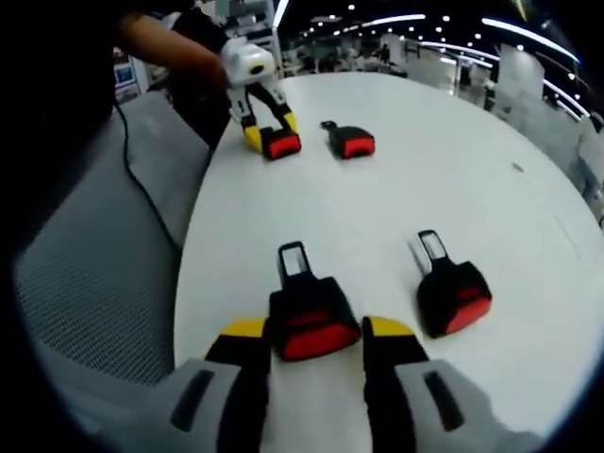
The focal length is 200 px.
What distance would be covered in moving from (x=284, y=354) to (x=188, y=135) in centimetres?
38.2

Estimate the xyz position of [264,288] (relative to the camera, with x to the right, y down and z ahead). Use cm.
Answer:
(-3.4, 4.5, 15.1)

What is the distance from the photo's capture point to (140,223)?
15.2cm

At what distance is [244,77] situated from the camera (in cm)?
23.0

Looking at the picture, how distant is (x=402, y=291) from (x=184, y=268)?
0.200 metres

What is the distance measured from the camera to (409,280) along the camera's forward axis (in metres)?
0.139

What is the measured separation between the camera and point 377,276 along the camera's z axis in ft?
0.477

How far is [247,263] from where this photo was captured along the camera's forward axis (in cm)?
16.7

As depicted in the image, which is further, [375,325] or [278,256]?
[278,256]

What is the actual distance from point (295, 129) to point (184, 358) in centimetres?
34.3

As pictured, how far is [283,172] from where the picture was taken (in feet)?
0.830

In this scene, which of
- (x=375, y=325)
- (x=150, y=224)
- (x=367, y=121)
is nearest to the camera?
(x=375, y=325)

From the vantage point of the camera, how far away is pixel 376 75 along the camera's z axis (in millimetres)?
1070

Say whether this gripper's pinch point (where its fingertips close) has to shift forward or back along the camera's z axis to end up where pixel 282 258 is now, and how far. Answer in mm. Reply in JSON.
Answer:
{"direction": "forward", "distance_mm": 32}

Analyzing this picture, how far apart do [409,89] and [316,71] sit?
15.128ft

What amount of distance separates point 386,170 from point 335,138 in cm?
8.6

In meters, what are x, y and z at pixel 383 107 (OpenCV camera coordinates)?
(0.205, -0.337, 0.436)

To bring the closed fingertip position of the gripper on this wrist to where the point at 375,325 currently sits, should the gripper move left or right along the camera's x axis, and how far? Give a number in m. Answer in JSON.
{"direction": "right", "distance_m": 0.030}

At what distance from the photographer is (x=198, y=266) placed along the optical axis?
0.559ft

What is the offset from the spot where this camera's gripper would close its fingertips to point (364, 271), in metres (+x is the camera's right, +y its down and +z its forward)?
(0.041, -0.030, 0.025)

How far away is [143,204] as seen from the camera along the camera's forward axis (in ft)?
0.538

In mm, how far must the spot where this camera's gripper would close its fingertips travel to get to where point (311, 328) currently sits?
27

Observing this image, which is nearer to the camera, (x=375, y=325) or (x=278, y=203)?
(x=375, y=325)

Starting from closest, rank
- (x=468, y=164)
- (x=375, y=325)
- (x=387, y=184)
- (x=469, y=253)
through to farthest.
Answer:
1. (x=375, y=325)
2. (x=469, y=253)
3. (x=387, y=184)
4. (x=468, y=164)

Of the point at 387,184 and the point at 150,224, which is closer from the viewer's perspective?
the point at 150,224

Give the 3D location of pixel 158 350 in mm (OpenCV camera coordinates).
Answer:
(-128, 102, 110)

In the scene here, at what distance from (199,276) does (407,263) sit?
0.185 metres
